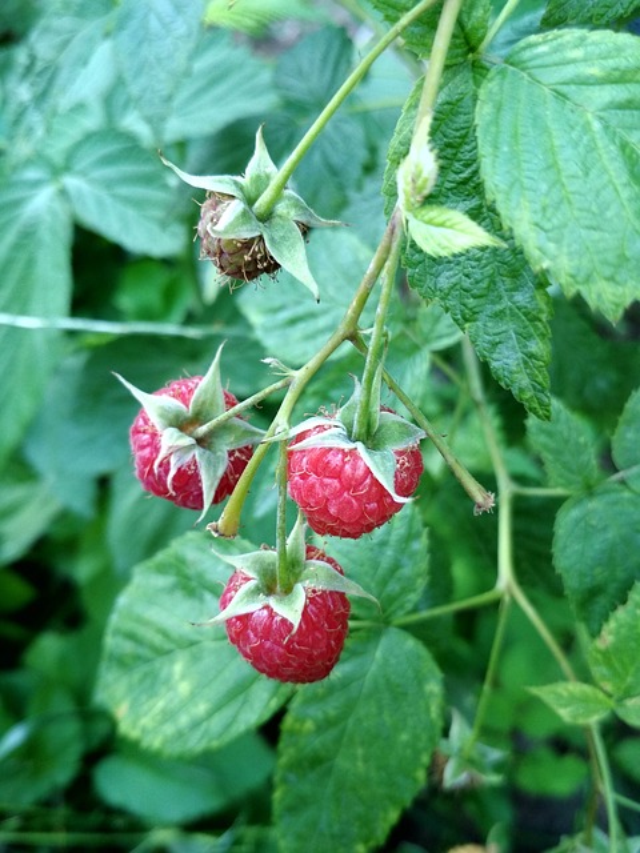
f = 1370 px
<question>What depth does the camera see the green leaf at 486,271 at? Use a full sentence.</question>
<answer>Measured from the camera, the green leaf at 486,271 is 7.8 inches away.</answer>
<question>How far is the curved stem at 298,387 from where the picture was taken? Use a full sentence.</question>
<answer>From the viewpoint of this photo, the curved stem at 298,387 is 7.3 inches away.</answer>
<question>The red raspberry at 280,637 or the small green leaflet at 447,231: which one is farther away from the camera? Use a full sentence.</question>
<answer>Between the red raspberry at 280,637 and the small green leaflet at 447,231, the object deeper in the scene is the red raspberry.</answer>
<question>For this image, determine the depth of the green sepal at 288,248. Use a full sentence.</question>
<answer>Measured from the camera, the green sepal at 288,248 is 7.5 inches away.</answer>
